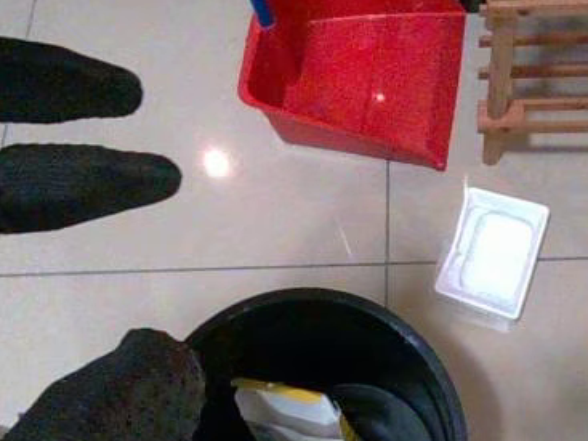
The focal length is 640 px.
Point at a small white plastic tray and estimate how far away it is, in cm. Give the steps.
Pixel: (494, 252)
Opposite edges: (475, 308), (509, 196)
Apparent size = sqrt((509 - 475)**2 + (308 - 196)**2) = 117 px
Real size ~ 14.3 cm
Distance = focal length * real size / apparent size = 640 * 14.3 / 117 = 78.2 cm
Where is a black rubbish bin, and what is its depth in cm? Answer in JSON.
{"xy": [457, 435], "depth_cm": 46.4}
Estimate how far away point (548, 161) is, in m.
0.768
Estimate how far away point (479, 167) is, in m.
0.778
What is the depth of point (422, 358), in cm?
49.8
